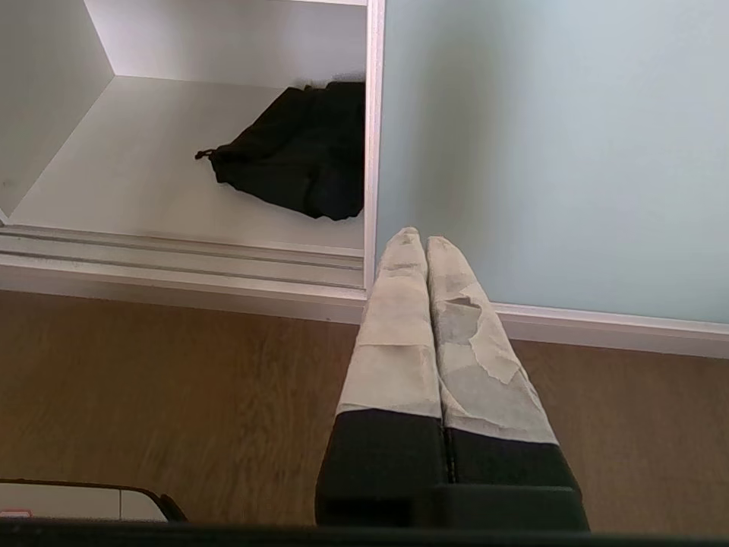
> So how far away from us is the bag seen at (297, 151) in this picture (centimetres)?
88cm.
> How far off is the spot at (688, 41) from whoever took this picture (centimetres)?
45cm.
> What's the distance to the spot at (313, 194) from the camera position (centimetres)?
83cm.
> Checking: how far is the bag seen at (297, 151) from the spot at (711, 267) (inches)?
27in.
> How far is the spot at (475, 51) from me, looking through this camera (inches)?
19in.
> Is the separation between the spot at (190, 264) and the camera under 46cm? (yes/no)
No.
